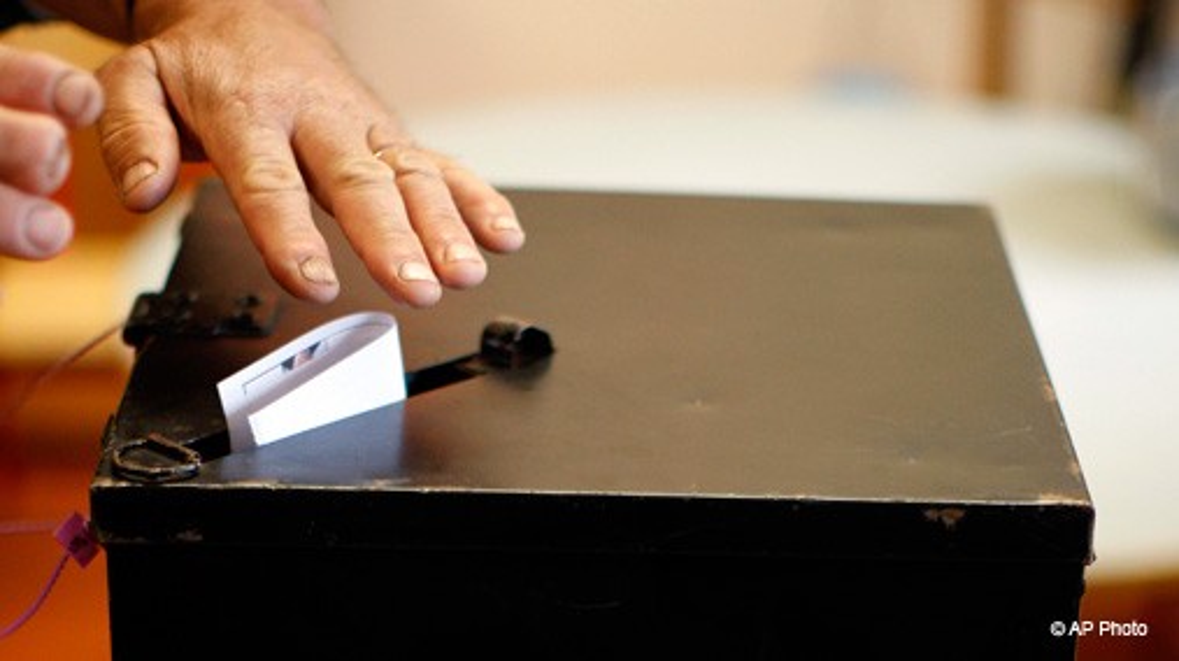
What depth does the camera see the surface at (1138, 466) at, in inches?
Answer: about 64.7 in
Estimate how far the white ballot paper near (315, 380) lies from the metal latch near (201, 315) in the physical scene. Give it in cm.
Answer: about 11.6 cm
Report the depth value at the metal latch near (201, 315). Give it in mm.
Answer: about 1247 mm
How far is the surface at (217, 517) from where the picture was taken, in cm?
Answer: about 109.7 cm
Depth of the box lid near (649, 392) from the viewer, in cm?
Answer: about 119.4 cm
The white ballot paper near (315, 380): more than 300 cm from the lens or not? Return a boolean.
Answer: false
